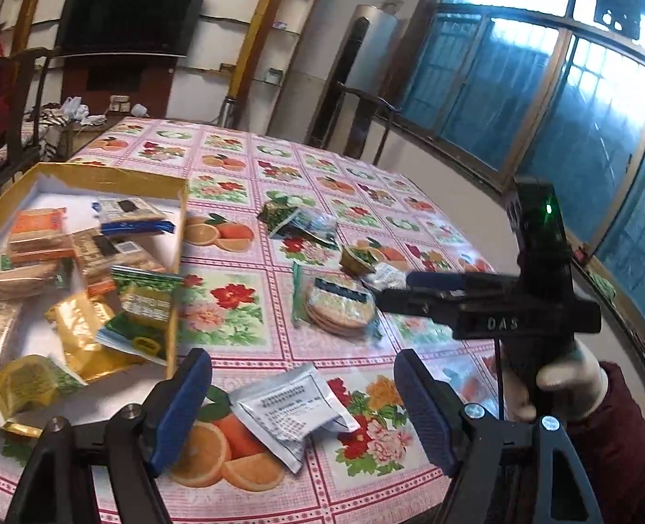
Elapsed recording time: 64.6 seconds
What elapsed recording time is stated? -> The stated elapsed recording time is 64.6 seconds.
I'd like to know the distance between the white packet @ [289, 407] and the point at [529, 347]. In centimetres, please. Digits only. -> 17.2
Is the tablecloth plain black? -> No, the tablecloth is pink and white with fruit and flower patterns.
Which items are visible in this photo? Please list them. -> Snack packets, box, patterned tablecloth, grippers, chairs, windows
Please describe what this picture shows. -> Packaged snacks lie in a box and on a table with a fruit and flower patterned tablecloth, with black and blue gripper jaws in the foreground and another gripper held by a gloved hand on the right.
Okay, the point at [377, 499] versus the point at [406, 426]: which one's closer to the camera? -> point at [377, 499]
